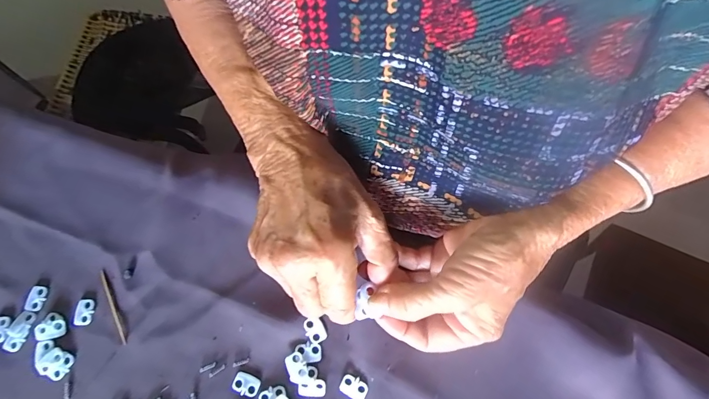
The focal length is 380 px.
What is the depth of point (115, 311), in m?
0.28
